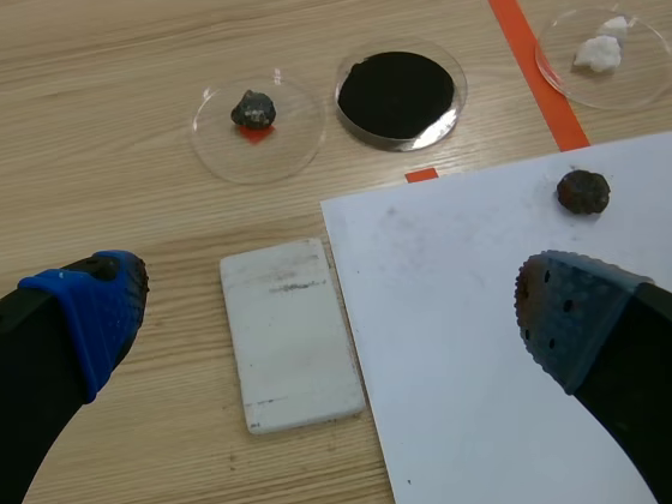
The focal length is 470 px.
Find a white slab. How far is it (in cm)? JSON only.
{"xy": [297, 370], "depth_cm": 25.2}
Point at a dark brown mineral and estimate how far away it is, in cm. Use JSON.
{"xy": [582, 190], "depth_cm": 27.2}
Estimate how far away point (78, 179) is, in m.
0.319
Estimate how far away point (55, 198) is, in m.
0.315
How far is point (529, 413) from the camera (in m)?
0.244
